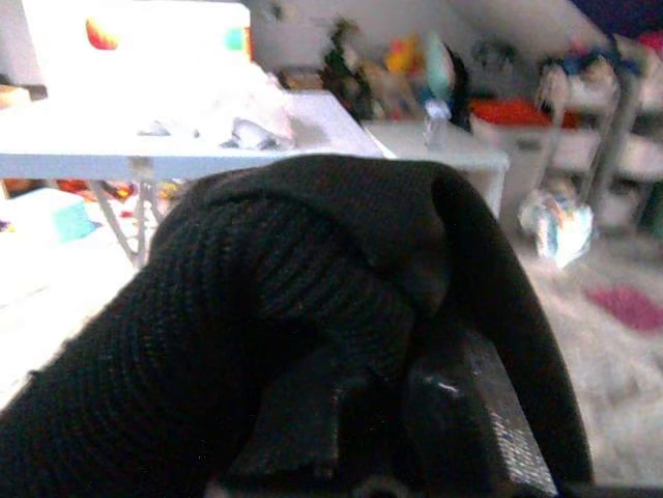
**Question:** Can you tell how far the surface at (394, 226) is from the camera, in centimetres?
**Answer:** Approx. 6.0 centimetres

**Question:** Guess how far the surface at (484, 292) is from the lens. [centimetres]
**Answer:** Approx. 8.4 centimetres

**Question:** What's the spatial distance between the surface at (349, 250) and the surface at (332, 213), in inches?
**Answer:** Approx. 0.2 inches

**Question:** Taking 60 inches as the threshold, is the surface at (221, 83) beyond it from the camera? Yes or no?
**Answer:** No

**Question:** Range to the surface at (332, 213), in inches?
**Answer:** Approx. 2.3 inches

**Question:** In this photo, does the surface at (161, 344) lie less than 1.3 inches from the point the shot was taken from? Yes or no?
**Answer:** No

